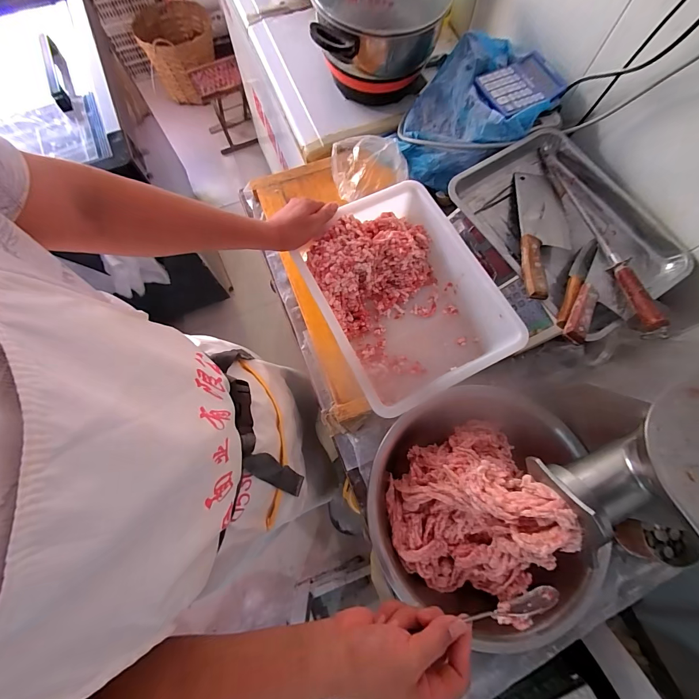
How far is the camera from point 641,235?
0.655 meters

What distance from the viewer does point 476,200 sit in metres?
0.684

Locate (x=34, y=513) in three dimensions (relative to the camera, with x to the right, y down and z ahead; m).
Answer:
(-0.147, 0.076, 0.158)

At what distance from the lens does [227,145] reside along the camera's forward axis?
1.877 metres

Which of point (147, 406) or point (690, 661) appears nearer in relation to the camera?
point (147, 406)

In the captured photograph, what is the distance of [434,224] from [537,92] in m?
0.364

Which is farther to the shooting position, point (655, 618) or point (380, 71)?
point (655, 618)

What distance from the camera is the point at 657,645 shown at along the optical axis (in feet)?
3.859

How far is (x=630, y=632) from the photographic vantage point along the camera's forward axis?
1251 mm

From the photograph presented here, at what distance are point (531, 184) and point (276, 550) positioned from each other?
1.514 meters

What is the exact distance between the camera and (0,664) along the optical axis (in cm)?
15.2

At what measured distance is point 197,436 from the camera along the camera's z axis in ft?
0.932

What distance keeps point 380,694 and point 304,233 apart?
0.567 m

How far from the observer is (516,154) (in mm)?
696

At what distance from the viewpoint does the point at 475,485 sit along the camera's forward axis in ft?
1.533

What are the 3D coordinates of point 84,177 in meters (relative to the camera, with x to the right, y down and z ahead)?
(-0.273, -0.177, 0.350)

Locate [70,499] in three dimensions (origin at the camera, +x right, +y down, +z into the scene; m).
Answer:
(-0.143, 0.077, 0.174)

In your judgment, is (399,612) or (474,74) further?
(474,74)

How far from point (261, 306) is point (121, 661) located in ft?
5.105

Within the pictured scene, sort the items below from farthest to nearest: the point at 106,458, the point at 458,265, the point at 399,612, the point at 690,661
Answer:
1. the point at 690,661
2. the point at 458,265
3. the point at 399,612
4. the point at 106,458

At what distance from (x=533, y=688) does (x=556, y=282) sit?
0.712 m

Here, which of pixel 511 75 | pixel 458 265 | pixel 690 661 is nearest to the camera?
pixel 458 265

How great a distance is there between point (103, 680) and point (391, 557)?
0.397 meters
